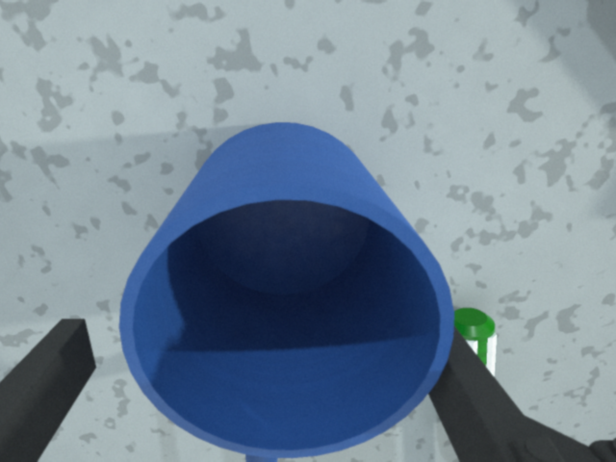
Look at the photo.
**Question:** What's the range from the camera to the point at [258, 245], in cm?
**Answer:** Around 16 centimeters

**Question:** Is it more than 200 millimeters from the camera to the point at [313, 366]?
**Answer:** Nope

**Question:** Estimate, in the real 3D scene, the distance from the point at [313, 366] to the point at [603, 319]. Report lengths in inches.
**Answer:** Around 6 inches

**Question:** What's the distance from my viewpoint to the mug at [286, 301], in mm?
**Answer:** Around 167 millimeters

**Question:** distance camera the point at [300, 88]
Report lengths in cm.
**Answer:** Around 14 centimeters

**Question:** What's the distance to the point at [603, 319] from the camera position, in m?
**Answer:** Around 0.19 meters

